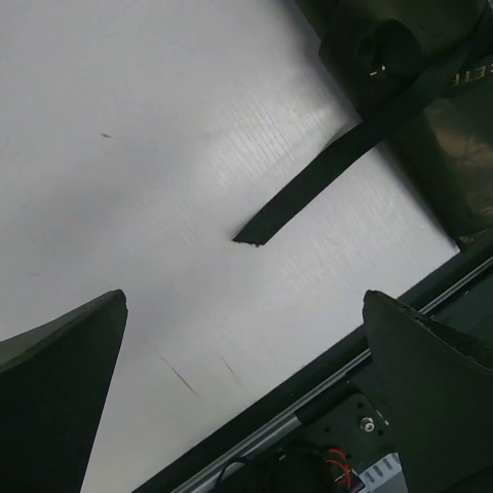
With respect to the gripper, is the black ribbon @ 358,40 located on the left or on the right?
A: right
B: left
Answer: A
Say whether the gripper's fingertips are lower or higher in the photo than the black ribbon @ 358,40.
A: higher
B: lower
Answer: B
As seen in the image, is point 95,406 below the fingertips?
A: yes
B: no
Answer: A
